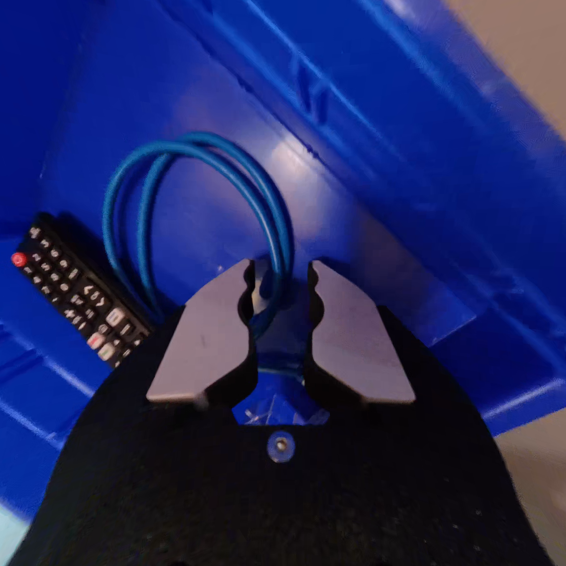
Do you think pixel (547, 131) or pixel (506, 53) is closer to the camera?
Options: pixel (547, 131) | pixel (506, 53)
-> pixel (547, 131)
What depth does the camera see pixel (320, 233) at?
Options: 5 inches | 11 inches
-> 5 inches
distance from camera to pixel (152, 156)?
Options: 12 inches | 6 inches
-> 6 inches
From the camera, how far is pixel (434, 261)?
Options: 2 inches | 1 inch | 4 inches | 9 inches
-> 4 inches
